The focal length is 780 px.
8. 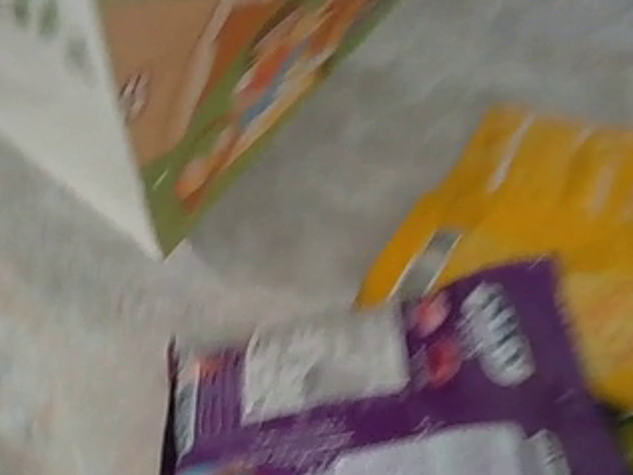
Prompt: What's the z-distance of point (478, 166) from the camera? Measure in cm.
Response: 36.2 cm

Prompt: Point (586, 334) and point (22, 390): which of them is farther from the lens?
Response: Point (22, 390)

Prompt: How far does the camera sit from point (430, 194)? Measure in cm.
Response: 36.6 cm

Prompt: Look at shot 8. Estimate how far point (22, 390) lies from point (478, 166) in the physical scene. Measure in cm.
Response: 22.7 cm

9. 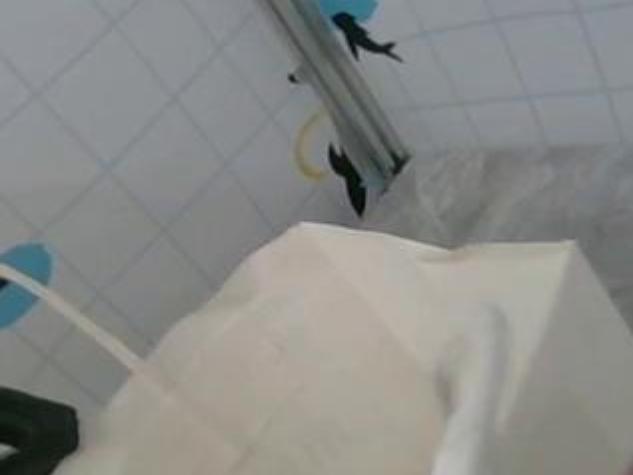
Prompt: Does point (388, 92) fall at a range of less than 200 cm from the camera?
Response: Yes

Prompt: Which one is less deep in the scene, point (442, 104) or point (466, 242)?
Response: Point (466, 242)

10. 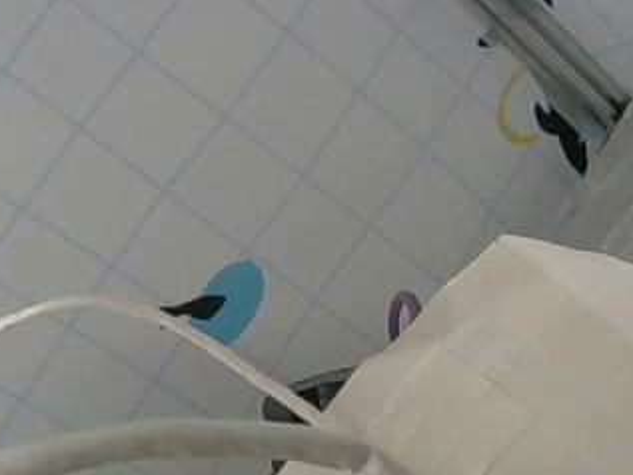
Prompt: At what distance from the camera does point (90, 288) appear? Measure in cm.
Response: 62.0 cm

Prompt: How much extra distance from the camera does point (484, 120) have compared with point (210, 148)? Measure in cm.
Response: 10.6 cm

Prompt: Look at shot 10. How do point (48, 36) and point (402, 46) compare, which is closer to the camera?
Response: Point (48, 36)

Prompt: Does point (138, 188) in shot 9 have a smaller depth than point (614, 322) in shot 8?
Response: No

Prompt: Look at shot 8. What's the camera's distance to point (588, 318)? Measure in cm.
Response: 29.4 cm

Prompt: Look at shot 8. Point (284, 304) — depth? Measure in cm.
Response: 34.8 cm

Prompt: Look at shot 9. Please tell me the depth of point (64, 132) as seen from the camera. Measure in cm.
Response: 65.6 cm

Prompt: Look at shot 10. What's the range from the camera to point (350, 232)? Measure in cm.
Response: 71.2 cm

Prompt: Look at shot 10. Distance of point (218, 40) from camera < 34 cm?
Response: No

